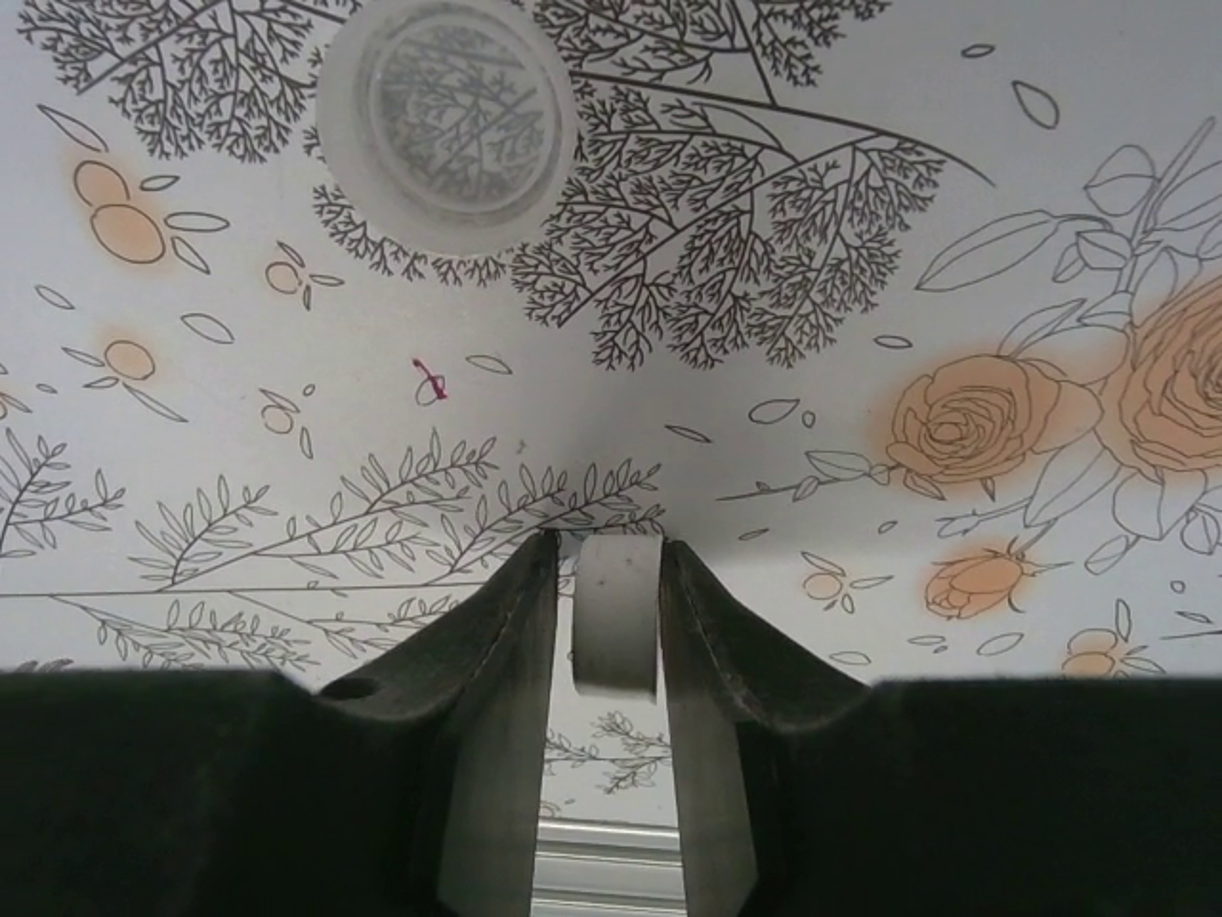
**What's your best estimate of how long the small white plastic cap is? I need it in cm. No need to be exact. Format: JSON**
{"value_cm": 3}

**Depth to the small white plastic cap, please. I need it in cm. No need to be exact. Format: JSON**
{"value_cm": 13}

